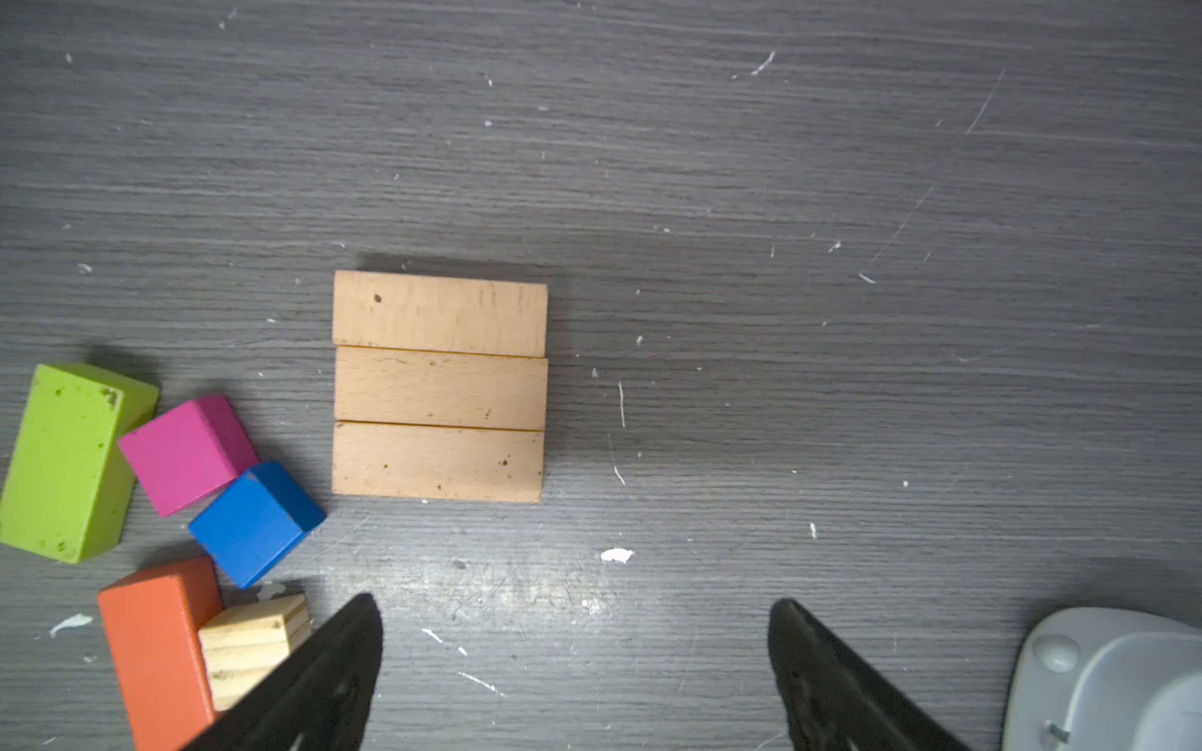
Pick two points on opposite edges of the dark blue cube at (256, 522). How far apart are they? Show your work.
Actual size ≈ 3.0 cm
Edges: (226, 489), (286, 554)
Size in the image = sqrt((286 - 226)^2 + (554 - 489)^2) = 88 px
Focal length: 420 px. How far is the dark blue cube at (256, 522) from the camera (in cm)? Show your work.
Depth = focal length * actual size / size in the image = 420 * 3.0 / 88 = 14.3 cm
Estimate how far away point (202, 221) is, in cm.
15.9
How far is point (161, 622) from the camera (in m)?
0.150
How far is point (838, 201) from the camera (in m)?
0.163
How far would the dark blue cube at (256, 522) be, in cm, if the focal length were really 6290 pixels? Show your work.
Depth = focal length * actual size / size in the image = 6290 * 3.0 / 88 = 214.4 cm
